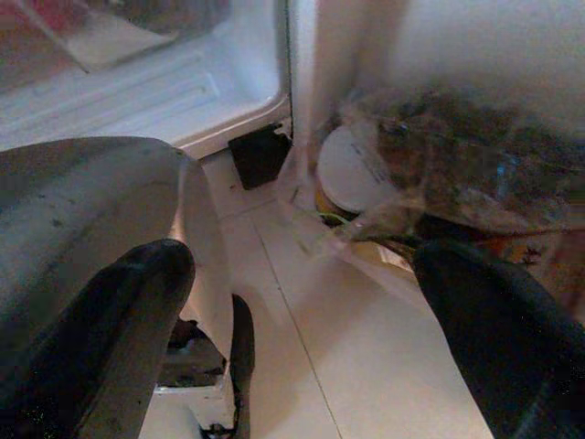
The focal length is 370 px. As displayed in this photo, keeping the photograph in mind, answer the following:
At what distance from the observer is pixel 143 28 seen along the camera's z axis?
417mm

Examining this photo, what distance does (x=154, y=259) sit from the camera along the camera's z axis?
0.08 metres

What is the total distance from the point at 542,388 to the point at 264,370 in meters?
0.47

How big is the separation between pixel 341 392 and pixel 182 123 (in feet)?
1.28

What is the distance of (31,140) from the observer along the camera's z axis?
41.4 cm

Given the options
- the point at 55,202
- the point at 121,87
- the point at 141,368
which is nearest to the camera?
the point at 141,368

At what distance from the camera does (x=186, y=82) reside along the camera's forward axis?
41.0 centimetres

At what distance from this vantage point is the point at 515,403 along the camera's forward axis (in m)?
0.07

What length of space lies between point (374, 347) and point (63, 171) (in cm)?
44.8

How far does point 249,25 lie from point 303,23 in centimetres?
15.6

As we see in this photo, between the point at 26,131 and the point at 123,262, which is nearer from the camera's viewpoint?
the point at 123,262

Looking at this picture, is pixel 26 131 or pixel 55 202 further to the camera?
pixel 26 131

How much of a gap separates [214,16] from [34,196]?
1.237 ft

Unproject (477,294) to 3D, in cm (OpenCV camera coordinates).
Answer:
(3.8, 1.6, 7.6)

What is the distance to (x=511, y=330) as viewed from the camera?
6.8cm

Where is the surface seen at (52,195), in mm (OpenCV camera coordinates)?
(-68, -5, 105)

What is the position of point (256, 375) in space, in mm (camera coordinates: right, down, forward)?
(-48, 212, 488)

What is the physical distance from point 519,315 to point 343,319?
0.44 meters

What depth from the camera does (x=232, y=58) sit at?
0.41 m

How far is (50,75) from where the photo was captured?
41.9 cm

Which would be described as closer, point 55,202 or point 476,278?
point 476,278

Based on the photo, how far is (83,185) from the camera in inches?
4.53

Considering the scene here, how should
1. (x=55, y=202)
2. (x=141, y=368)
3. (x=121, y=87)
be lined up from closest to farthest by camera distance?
(x=141, y=368)
(x=55, y=202)
(x=121, y=87)
